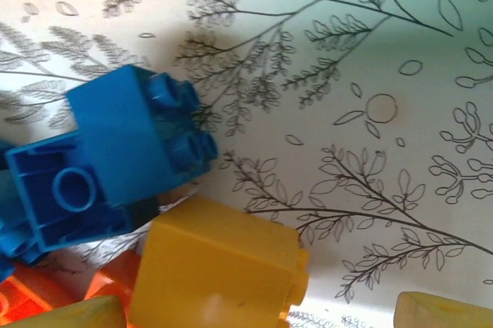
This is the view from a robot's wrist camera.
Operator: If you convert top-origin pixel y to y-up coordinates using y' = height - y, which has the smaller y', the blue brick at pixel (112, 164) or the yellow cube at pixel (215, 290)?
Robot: the yellow cube
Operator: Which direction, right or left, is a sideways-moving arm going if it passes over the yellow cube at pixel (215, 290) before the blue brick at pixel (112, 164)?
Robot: left
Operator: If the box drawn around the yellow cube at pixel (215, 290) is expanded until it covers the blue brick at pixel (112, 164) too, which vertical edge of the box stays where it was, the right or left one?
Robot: right
